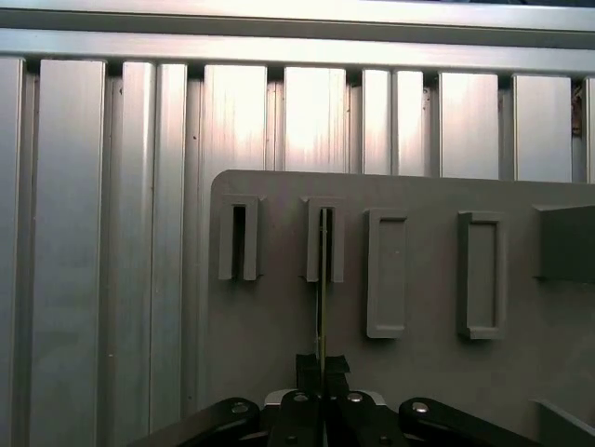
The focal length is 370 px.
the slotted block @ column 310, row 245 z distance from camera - 15.4 cm
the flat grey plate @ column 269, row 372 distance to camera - 17.2 cm
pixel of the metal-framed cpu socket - Metal-framed cpu socket not found
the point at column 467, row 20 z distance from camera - 18.7 cm
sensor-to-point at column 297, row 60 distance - 18.4 cm
